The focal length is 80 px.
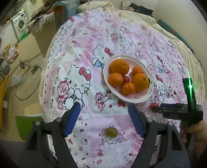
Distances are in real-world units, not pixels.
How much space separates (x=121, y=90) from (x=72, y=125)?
0.196 metres

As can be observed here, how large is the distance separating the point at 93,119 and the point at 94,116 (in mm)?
10

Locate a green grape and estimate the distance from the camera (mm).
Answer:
(111, 132), 167 mm

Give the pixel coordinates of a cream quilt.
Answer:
(129, 14)

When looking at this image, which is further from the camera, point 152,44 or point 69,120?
point 152,44

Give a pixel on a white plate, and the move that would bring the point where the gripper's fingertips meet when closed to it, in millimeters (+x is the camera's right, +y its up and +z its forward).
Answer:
(143, 99), offset (129, -17, 101)

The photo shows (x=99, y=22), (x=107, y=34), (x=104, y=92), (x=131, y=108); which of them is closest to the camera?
(x=131, y=108)

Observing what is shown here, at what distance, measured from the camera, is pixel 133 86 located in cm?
23.0

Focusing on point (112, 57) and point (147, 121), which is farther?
point (112, 57)

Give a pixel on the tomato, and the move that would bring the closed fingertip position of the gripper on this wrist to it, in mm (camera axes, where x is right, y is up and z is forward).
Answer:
[154, 105], offset (173, -43, 97)

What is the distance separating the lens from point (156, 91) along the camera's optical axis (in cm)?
26.9

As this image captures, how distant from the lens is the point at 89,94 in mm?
216

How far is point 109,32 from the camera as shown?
398mm

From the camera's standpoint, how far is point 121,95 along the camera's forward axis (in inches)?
8.97

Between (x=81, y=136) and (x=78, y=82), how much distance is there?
145mm

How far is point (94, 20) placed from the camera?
406mm

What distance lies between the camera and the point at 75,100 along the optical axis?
7.77 inches

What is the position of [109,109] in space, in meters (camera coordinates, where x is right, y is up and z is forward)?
(0.016, -0.075, 0.215)

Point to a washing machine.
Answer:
[20,26]

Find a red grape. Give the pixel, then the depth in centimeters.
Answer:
(126, 79), 25.4 centimeters

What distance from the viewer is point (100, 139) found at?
0.167 meters

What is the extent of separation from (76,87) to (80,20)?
0.380 m

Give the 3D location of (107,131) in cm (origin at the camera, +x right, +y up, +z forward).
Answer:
(1.0, -11.9, 17.1)
